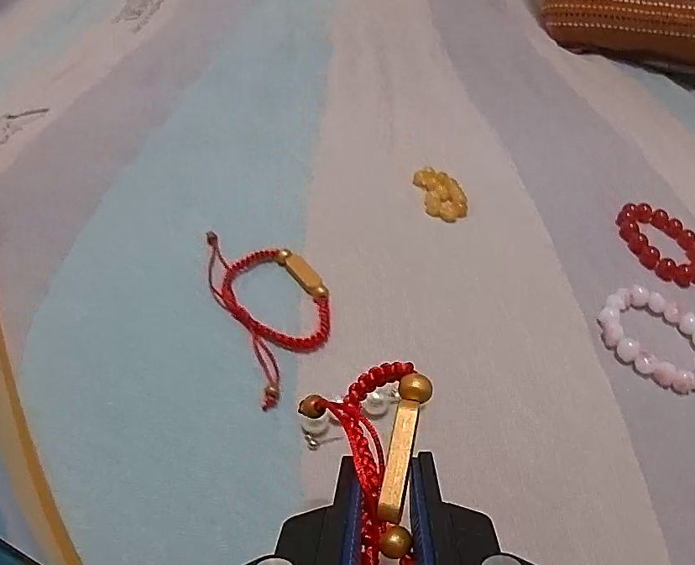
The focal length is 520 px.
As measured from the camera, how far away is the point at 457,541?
0.080 meters

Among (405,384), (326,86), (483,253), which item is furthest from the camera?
(326,86)

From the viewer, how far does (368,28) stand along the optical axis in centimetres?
69.1

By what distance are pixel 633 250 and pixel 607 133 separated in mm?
219

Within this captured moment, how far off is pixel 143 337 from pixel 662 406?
0.851 ft

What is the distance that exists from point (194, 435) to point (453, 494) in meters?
0.109

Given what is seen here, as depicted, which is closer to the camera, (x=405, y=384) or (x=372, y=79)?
(x=405, y=384)

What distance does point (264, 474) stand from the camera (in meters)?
0.191

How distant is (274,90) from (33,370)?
37.3 centimetres

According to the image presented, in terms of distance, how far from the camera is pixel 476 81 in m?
0.545

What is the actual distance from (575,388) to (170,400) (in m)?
0.186

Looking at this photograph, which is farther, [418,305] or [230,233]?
[230,233]

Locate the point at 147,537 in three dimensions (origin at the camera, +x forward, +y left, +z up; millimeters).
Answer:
(170, 79, -95)

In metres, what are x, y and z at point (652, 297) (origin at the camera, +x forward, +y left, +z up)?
(0.264, -0.177, -0.004)

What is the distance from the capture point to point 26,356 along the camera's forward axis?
0.760ft

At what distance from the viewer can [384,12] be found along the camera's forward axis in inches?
29.93

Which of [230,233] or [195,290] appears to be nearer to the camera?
[195,290]

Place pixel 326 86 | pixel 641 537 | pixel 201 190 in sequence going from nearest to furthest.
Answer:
pixel 641 537 → pixel 201 190 → pixel 326 86

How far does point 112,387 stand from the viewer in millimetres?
219

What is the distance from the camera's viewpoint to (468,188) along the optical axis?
13.81 inches

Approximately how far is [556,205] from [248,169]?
0.221m

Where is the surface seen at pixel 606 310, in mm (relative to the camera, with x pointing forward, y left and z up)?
(254, -139, -12)

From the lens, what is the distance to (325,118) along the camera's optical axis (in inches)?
17.35
